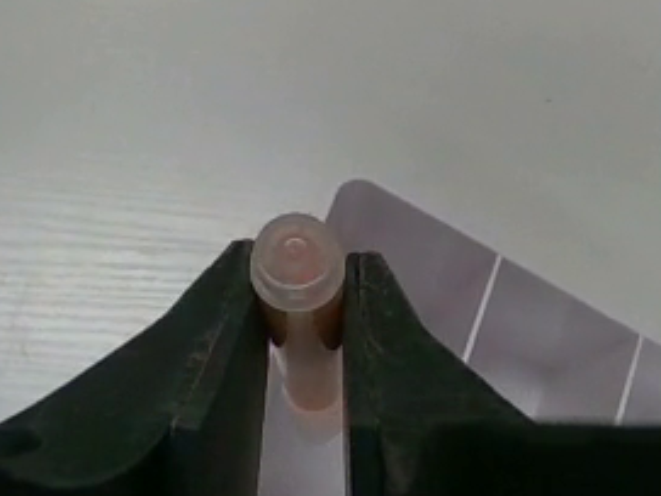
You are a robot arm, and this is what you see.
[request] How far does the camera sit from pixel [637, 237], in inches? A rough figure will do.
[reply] Estimated at 15 inches.
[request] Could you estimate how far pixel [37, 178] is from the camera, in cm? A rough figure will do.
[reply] Looks like 37 centimetres.
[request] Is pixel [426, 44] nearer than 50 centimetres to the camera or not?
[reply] Yes
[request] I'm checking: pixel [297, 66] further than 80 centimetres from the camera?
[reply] No
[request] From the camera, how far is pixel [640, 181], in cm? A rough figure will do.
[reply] That's 38 centimetres.
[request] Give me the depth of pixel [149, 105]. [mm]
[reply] 375 millimetres.
